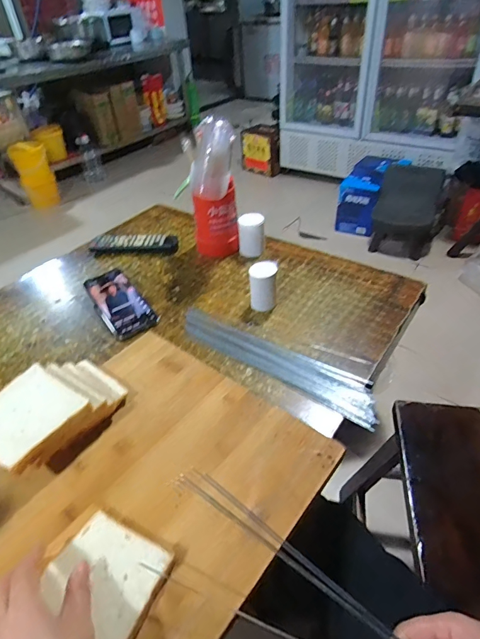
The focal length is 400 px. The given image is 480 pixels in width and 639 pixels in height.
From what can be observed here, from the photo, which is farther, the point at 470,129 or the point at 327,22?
the point at 327,22

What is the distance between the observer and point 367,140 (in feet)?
6.307

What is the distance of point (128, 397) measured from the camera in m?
0.534

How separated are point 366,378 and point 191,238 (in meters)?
0.480

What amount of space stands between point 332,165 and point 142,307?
1755 millimetres

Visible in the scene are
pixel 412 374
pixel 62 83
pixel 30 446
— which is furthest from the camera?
pixel 62 83

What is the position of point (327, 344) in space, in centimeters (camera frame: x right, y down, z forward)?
(13.4, 3.8, 60.8)

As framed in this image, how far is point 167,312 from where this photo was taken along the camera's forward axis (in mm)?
690

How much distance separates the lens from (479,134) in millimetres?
1411

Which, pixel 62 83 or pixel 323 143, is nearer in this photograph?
pixel 323 143

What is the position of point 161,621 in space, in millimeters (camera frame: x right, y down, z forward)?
(-68, 264, 348)

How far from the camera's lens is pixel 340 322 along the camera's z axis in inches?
25.35

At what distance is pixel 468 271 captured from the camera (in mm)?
1431

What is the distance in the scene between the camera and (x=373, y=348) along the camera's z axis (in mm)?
587

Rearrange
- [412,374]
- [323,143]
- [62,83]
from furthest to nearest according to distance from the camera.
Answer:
1. [62,83]
2. [323,143]
3. [412,374]

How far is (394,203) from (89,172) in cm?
177.1

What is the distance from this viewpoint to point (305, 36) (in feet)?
6.092

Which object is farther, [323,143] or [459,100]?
[323,143]

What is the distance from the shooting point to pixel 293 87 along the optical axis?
6.531 ft

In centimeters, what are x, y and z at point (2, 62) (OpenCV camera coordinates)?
(-133.6, -144.9, 224.9)

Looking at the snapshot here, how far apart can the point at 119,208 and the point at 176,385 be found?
6.051 ft

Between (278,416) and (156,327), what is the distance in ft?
0.883

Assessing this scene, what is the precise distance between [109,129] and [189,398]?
2438mm
